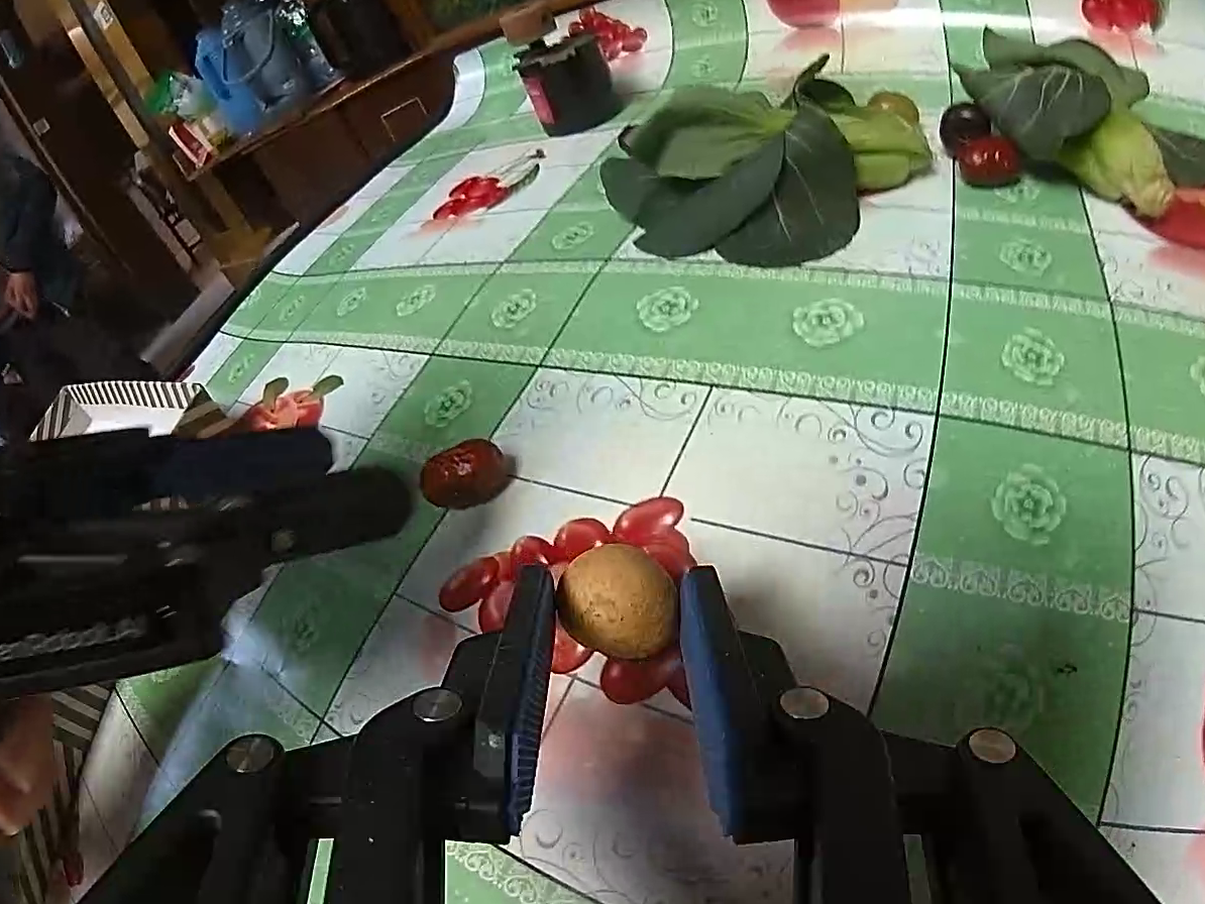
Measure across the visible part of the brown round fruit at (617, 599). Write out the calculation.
Physical size ≈ 2.3 cm
Edges: (617, 544), (617, 658)
Apparent size = 658 - 544 = 114 px
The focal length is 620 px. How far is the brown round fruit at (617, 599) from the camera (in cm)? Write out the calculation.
Depth = focal length * physical size / apparent size = 620 * 2.3 / 114 = 12.5 cm
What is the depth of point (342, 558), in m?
0.194
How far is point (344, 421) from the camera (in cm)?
24.6
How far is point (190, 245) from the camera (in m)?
3.376
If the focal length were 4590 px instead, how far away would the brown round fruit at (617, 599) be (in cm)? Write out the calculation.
Depth = focal length * physical size / apparent size = 4590 * 2.3 / 114 = 92.6 cm
